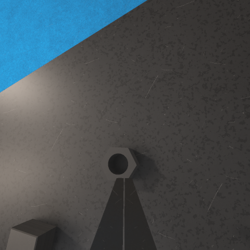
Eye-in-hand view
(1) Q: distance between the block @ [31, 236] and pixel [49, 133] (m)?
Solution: about 0.128 meters
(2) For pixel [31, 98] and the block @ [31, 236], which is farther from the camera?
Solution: pixel [31, 98]
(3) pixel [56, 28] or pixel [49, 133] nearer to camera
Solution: pixel [49, 133]
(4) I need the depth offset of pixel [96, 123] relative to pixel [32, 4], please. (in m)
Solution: about -1.015 meters
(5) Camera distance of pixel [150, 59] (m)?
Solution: about 0.260 meters
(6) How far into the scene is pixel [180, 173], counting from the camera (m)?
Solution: about 0.226 meters
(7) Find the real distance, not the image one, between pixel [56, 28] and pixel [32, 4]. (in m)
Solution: about 0.286 meters
